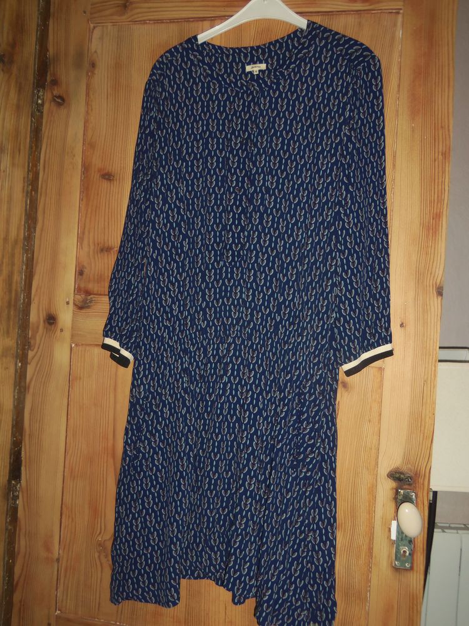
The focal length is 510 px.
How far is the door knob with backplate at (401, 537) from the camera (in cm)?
89.9
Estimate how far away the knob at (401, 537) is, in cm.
89.9
